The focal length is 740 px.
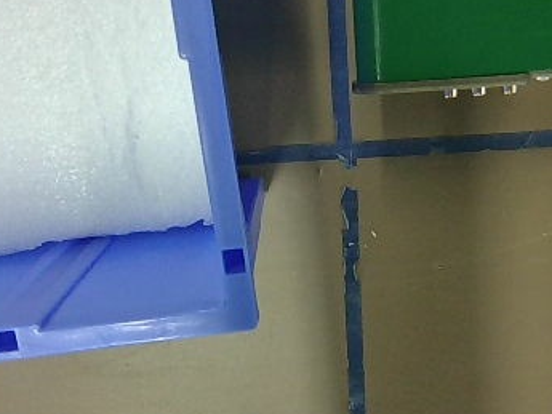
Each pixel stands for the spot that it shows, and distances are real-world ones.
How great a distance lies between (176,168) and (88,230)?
0.190 feet

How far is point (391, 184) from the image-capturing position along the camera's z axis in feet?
1.388

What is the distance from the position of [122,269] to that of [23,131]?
9.5cm

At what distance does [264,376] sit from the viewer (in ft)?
1.486

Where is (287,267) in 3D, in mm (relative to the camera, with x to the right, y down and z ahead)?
(7, 36, 436)

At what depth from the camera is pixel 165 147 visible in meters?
0.388

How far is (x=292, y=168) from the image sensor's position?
1.385 feet

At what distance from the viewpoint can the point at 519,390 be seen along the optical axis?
45.2cm

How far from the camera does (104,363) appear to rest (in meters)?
0.453

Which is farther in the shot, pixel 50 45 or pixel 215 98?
pixel 50 45

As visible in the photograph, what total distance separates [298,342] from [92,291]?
0.154 m

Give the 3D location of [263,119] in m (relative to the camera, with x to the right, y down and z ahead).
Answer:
(-0.007, -0.049, 0.416)

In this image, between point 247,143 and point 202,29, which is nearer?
point 202,29

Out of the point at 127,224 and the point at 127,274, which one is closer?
the point at 127,274

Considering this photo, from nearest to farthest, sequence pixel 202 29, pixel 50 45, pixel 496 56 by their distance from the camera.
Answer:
pixel 202 29 < pixel 496 56 < pixel 50 45

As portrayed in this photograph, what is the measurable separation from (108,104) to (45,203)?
0.062 meters

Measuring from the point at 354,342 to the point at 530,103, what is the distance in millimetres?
174

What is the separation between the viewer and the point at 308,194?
425 millimetres

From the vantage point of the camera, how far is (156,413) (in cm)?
46.0

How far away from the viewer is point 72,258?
1.243ft

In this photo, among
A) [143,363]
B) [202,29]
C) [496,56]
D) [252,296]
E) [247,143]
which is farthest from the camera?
[143,363]

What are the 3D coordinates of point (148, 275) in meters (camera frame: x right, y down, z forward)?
(-0.058, 0.031, 0.343)

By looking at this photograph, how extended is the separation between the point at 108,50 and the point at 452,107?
18.8 centimetres
